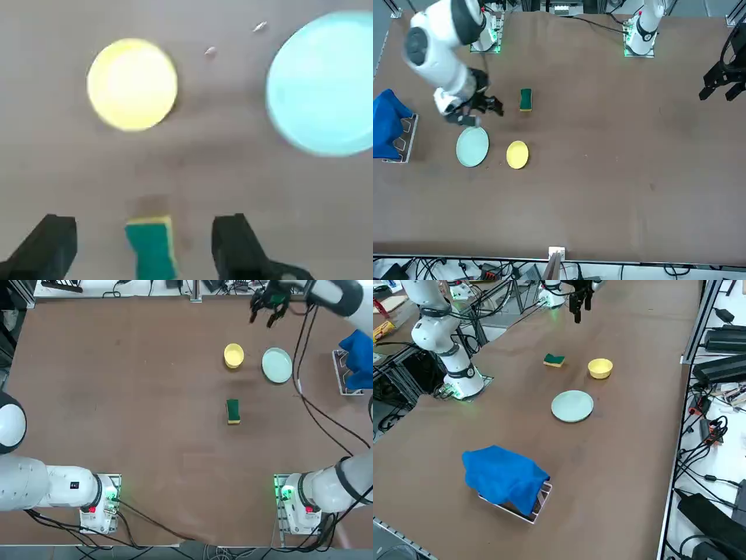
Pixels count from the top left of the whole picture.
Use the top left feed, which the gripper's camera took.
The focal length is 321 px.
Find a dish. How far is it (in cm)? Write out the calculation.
Position in the image: (132, 83)
Edge pixels: (132, 38), (132, 130)
Size in the image = 130 - 38 = 92 px
Actual size ≈ 12.3 cm
Depth = focal length × actual size / size in the image = 321 × 12.3 / 92 = 42.9 cm
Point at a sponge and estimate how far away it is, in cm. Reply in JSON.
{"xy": [152, 249], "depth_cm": 49.3}
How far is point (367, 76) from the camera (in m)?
0.415
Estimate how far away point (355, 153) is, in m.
0.442
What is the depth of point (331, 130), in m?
0.435
